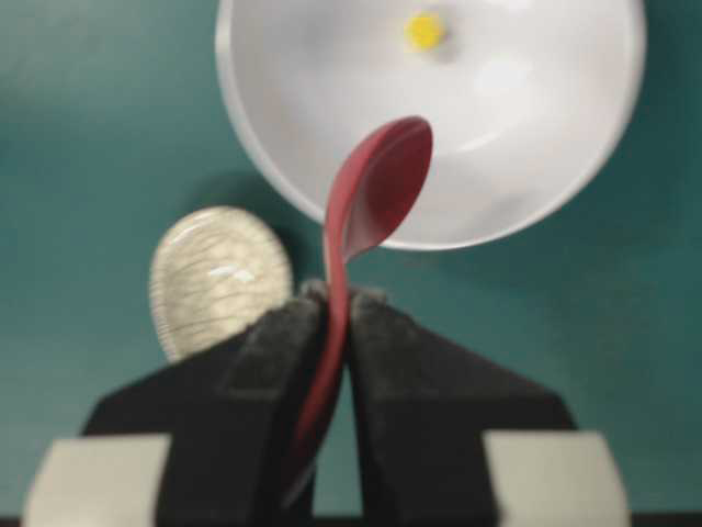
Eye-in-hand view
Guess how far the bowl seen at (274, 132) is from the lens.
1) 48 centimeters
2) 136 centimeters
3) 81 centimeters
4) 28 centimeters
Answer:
4) 28 centimeters
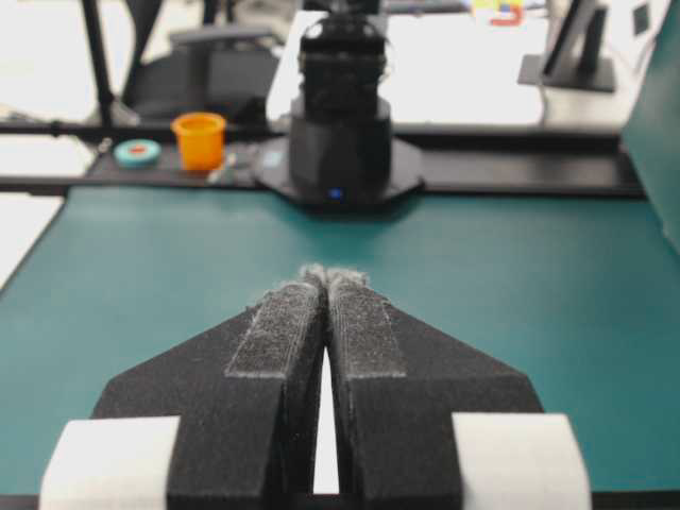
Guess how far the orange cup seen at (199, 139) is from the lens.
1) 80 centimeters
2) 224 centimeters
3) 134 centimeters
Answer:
1) 80 centimeters
